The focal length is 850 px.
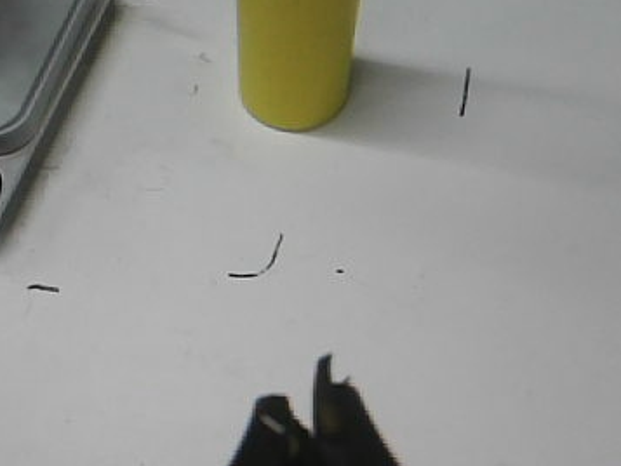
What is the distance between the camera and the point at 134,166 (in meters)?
0.47

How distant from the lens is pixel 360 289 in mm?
435

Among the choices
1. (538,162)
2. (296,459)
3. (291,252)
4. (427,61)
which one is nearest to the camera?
(296,459)

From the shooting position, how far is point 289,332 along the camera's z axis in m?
0.42

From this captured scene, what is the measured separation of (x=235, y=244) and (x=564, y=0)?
0.28 meters

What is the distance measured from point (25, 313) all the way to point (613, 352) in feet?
0.94

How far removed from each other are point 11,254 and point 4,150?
0.05 meters

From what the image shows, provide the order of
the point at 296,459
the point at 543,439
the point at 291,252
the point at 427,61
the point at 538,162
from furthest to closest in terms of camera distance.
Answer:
the point at 427,61, the point at 538,162, the point at 291,252, the point at 543,439, the point at 296,459

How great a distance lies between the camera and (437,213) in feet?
1.52

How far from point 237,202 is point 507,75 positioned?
0.19 meters

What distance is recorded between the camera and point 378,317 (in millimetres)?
427

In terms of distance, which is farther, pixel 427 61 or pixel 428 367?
pixel 427 61

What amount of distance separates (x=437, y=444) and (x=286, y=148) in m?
0.18

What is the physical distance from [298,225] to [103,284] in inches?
4.14

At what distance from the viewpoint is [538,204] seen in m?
0.47

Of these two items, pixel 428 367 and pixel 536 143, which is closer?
pixel 428 367

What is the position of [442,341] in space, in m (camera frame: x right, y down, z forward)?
(0.065, 0.053, 0.422)

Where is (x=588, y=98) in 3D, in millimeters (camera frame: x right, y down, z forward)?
(165, -80, 512)

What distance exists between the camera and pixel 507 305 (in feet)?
1.42

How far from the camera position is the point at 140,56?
0.51 meters

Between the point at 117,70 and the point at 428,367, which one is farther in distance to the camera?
the point at 117,70

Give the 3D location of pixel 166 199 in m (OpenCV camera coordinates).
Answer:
(-0.077, -0.018, 0.457)

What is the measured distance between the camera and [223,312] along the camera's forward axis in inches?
16.69
